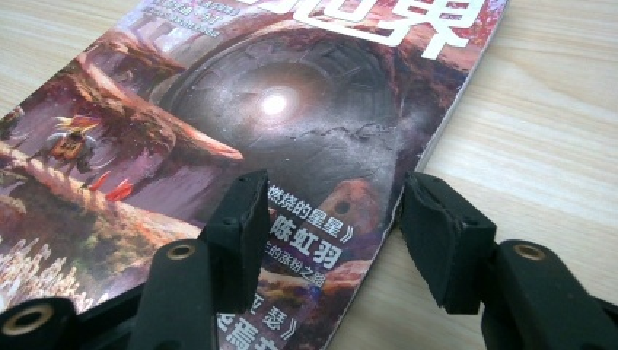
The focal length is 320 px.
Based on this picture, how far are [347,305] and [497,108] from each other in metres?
0.102

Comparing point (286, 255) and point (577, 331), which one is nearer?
point (577, 331)

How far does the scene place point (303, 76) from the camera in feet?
0.435

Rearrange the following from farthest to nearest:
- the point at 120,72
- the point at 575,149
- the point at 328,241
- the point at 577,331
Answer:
the point at 120,72 > the point at 575,149 > the point at 328,241 > the point at 577,331

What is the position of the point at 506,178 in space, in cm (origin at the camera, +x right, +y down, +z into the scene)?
(7.2, 0.1, 11.4)

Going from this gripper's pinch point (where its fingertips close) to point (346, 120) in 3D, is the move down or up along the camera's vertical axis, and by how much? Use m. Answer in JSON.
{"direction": "up", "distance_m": 0.026}

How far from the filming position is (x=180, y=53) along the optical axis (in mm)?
158

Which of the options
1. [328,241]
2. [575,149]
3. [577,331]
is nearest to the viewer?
[577,331]

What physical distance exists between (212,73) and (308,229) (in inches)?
3.60

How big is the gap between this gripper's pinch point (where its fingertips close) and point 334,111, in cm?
3.0

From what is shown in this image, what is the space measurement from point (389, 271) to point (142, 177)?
0.093 m

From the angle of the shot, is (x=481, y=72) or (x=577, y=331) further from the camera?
(x=481, y=72)

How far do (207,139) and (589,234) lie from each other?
0.135 m

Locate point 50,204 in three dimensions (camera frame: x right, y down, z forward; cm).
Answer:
(-9.6, 1.1, 11.6)

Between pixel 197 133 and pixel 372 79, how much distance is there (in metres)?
0.071

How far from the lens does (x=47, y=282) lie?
0.325ft

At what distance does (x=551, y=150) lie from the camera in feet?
0.383

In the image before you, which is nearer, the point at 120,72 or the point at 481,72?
the point at 481,72

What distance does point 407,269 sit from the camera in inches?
4.10

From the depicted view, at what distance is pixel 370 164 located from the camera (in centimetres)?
10.0

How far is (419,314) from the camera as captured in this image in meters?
0.098

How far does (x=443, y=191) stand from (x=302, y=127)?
0.055 metres

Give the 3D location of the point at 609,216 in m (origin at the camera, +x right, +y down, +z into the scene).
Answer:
(0.099, 0.014, 0.103)

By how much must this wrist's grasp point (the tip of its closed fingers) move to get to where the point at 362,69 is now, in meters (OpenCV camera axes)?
(0.013, -0.049, 0.016)

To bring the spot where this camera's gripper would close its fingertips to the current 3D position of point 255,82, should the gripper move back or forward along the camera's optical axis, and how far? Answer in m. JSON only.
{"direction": "forward", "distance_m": 0.023}

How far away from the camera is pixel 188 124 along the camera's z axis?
128 millimetres

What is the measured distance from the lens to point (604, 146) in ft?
0.377
